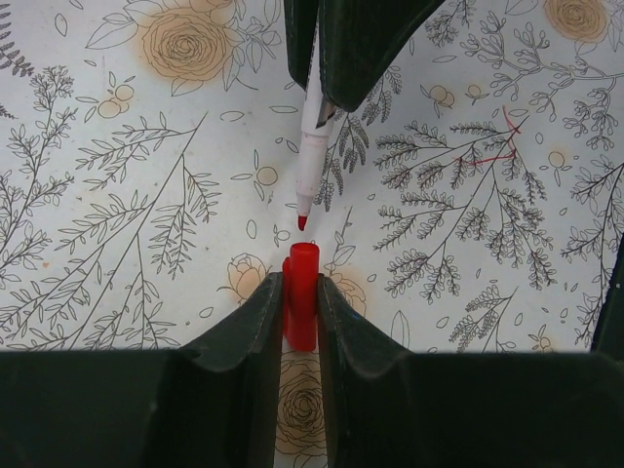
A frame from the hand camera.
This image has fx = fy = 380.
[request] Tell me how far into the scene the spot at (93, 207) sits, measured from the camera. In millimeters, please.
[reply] 160 millimeters.
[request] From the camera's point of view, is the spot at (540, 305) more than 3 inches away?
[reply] Yes.
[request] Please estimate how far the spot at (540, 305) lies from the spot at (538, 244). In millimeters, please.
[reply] 29 millimeters.
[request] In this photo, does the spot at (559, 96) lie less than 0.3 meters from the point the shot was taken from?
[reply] Yes.
